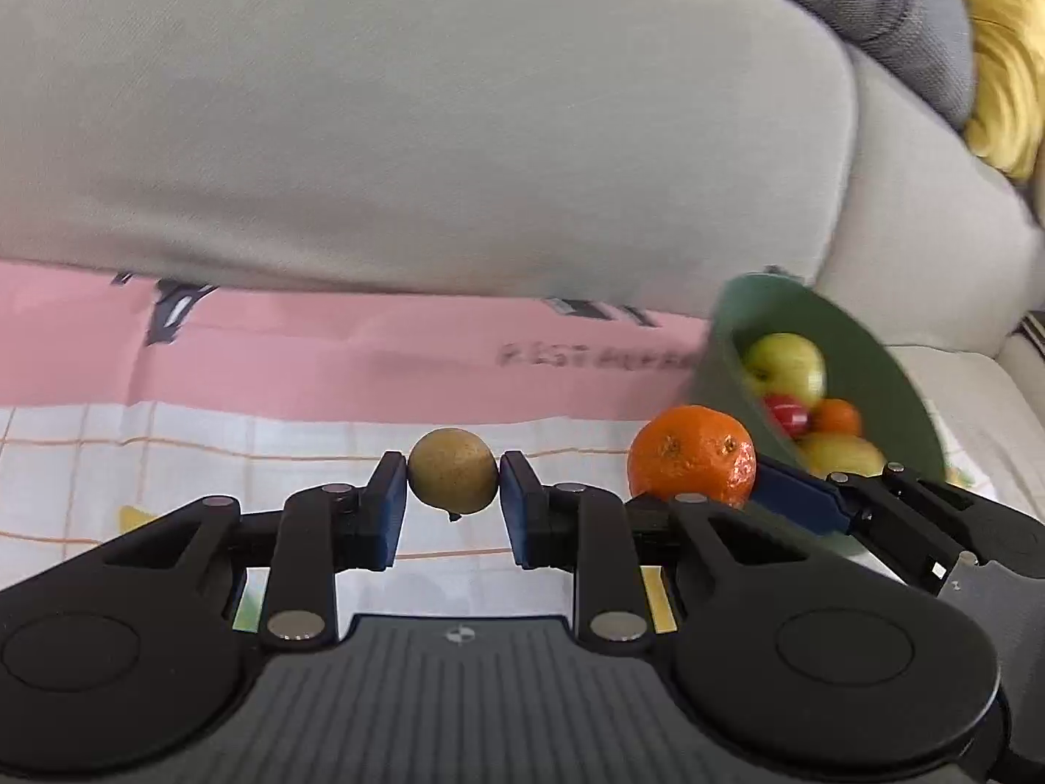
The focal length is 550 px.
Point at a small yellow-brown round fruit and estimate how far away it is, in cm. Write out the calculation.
Position in the image: (452, 470)
Edge pixels: (434, 507), (474, 433)
Apparent size = sqrt((474 - 434)^2 + (507 - 433)^2) = 84 px
Real size ≈ 2.3 cm
Distance = focal length * real size / apparent size = 550 * 2.3 / 84 = 15.1 cm
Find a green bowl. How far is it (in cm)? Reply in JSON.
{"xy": [898, 374], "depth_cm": 30.0}
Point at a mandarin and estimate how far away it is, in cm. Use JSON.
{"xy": [692, 456], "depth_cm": 15.3}
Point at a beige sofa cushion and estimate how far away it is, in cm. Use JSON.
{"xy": [383, 101], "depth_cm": 30.7}
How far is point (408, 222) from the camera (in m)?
0.345
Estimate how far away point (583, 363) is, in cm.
33.4
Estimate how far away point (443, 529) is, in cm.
23.6
